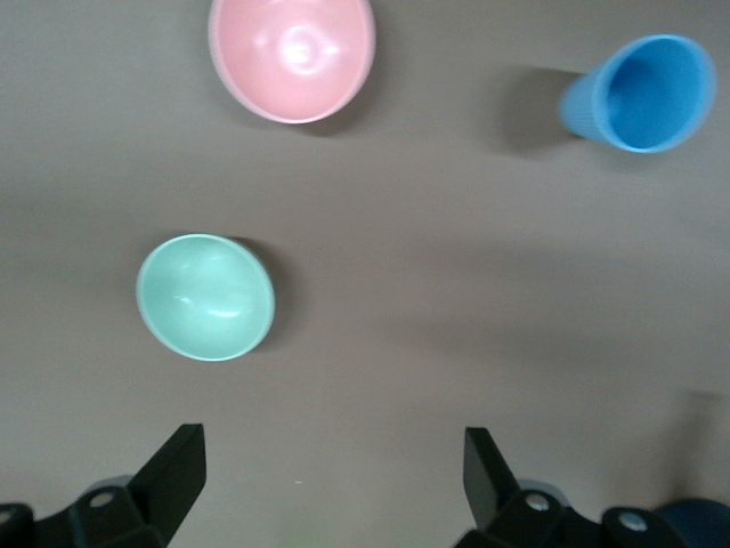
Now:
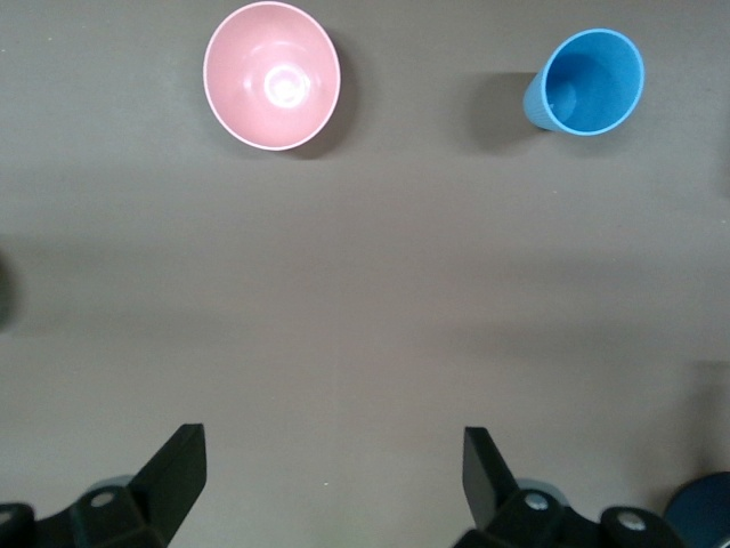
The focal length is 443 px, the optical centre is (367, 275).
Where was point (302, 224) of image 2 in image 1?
[304, 207]
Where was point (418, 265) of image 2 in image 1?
[424, 265]
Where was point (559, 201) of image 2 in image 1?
[581, 215]
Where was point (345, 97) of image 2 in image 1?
[368, 72]
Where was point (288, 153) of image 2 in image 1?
[298, 127]
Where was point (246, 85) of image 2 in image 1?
[260, 41]
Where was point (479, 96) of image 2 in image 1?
[515, 91]
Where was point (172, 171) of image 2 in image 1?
[162, 130]
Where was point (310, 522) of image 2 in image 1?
[277, 517]
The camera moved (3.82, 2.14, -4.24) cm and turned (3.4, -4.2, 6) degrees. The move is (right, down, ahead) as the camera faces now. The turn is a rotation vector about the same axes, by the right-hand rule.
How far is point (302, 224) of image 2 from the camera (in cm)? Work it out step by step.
Same point in image 1: (304, 207)
Lens distortion: small
With the camera's turn undone = (304, 207) rotated by (-3.4, 4.2, -6) degrees = (332, 239)
Disparity in x = 332 - 302 = 30 px
Pixels from centre = 332 - 367 = -35 px
Depth = (focal length × move right - pixels from centre × move ahead) / disparity = (443 × 3.82 - (-35) × (-4.24)) / 30 = (1692.26 - 148.4) / 30 = 1543.86 / 30 = 51.5 cm
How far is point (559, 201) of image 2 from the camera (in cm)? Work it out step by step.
Same point in image 1: (581, 215)
Lens distortion: small
With the camera's turn undone = (581, 215) rotated by (-3.4, 4.2, -6) degrees = (614, 215)
Disparity in x = 614 - 559 = 55 px
Pixels from centre = 614 - 367 = 247 px
Depth = (focal length × move right - pixels from centre × move ahead) / disparity = (443 × 3.82 - 247 × (-4.24)) / 55 = (1692.26 - (-1047.28)) / 55 = 2739.54 / 55 = 49.8 cm
